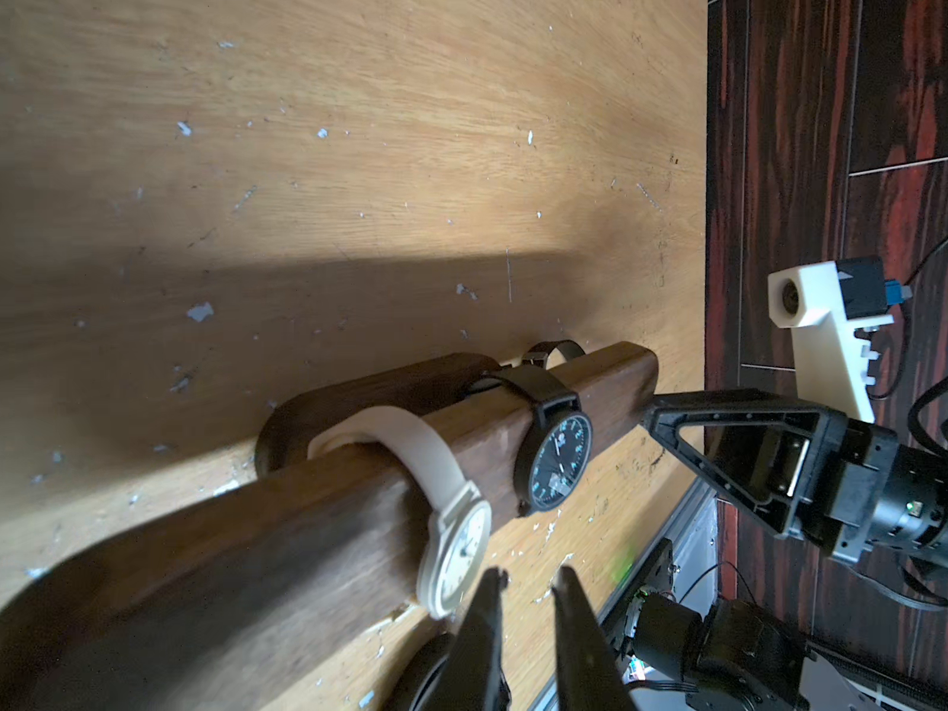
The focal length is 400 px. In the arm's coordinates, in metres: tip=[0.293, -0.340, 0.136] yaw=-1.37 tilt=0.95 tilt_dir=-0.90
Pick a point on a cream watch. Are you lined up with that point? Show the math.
Cream watch: pixel (455, 553)
Where the gripper would land if lowered straight down: (445, 545)
Gap right in the picture: about 0.004 m
Gap up in the picture: about -0.004 m
Picture right, in the arm's axes = (cos(yaw), sin(yaw)) = (cos(-1.37), sin(-1.37)) = (0.199, -0.980)
Picture up, in the arm's axes = (-sin(yaw), cos(yaw)) = (0.980, 0.199)
Move = gap right * picture right + gap up * picture up = 0.004 * (0.199, -0.980) + (-0.004) * (0.980, 0.199) = (-0.003, -0.005) m
Goal = tip + move = (0.293, -0.340) + (-0.003, -0.005) = (0.290, -0.345) m
Length of the move = sqrt((-0.003)^2 + (-0.005)^2) = 0.006 m
Lined up (within 0.02 m)? 0.006 < 0.02, so yes
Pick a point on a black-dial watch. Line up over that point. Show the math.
Black-dial watch: pixel (554, 463)
Where the gripper would land if lowered straight down: (445, 545)
Gap right in the picture: about 0.052 m
Gap up in the picture: about 0.009 m
Picture right, in the arm's axes = (cos(yaw), sin(yaw)) = (cos(-1.37), sin(-1.37)) = (0.199, -0.980)
Picture up, in the arm's axes = (-sin(yaw), cos(yaw)) = (0.980, 0.199)
Move = gap right * picture right + gap up * picture up = 0.052 * (0.199, -0.980) + 0.009 * (0.980, 0.199) = (0.019, -0.049) m
Goal = tip + move = (0.293, -0.340) + (0.019, -0.049) = (0.312, -0.389) m
Length of the move = sqrt(0.019^2 + (-0.049)^2) = 0.053 m
Lined up before moving (within 0.02 m)? 0.053 >= 0.02, so no
